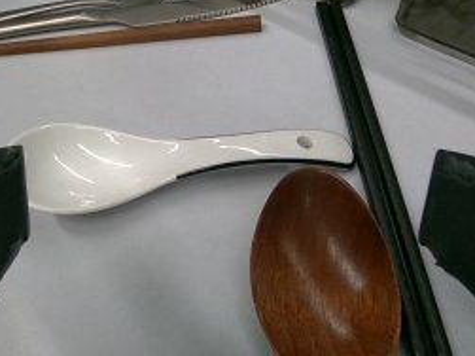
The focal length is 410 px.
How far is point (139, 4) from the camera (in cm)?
25.3
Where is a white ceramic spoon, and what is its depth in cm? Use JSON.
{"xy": [159, 161], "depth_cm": 15.7}
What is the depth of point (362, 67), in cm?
19.2
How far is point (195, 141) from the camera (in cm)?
16.0
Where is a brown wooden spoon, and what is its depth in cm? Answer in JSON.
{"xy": [326, 266], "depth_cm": 12.5}
